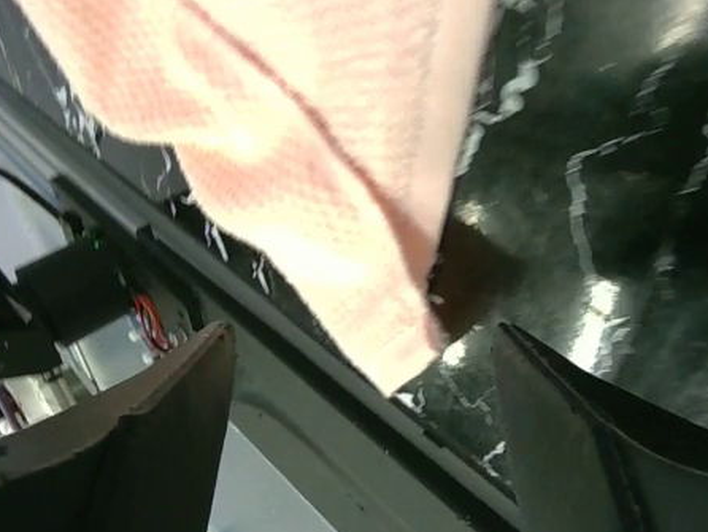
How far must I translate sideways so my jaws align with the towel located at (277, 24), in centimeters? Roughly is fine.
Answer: About 3 cm to the left.
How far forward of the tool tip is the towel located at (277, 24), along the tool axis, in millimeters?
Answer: 97 mm from the fingertips.
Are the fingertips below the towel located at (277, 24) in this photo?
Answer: Yes.
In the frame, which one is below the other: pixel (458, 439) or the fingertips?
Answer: In the frame, pixel (458, 439) is below the fingertips.
